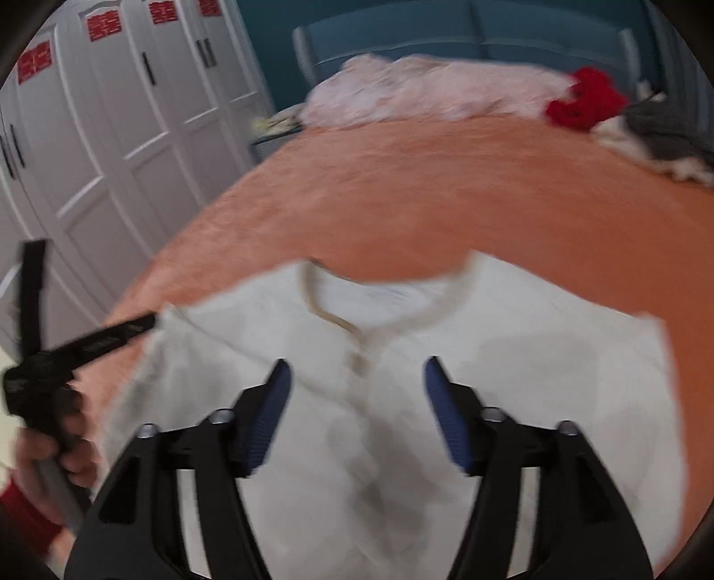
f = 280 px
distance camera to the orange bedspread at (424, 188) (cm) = 42
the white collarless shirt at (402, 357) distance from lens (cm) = 20
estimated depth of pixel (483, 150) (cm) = 50
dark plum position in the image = Can't see any dark plum
